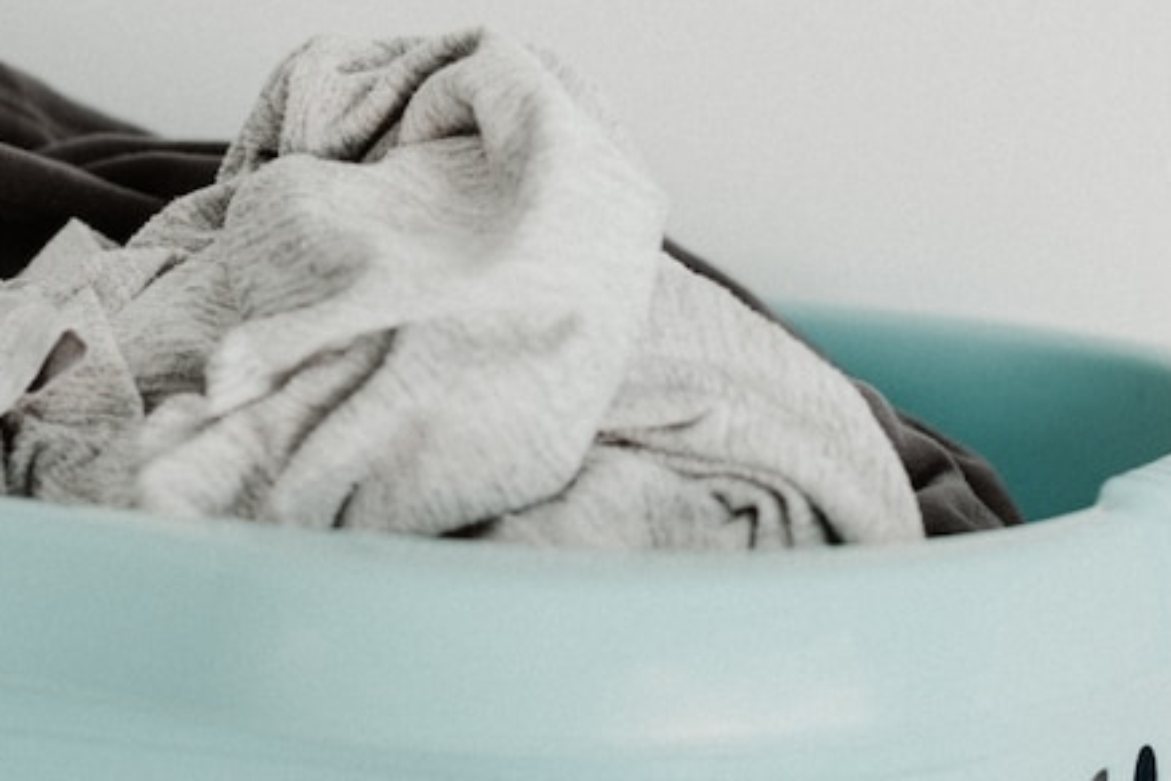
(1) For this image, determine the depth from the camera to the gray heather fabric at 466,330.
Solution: 50.6cm
